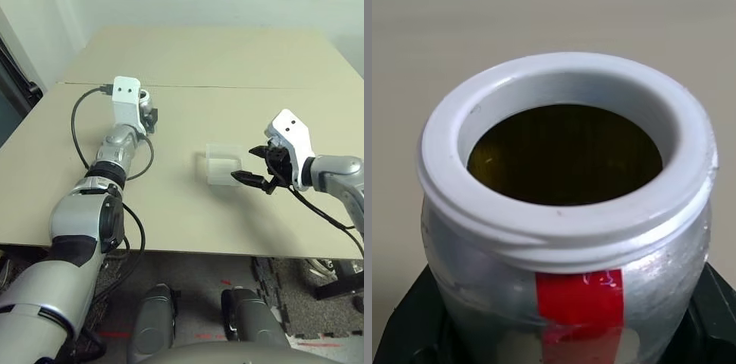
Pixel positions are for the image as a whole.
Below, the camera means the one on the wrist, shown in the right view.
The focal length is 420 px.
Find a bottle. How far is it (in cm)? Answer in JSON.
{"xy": [568, 288], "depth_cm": 6.4}
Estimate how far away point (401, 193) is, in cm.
22.9
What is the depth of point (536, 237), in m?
0.058
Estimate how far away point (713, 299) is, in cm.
8.7
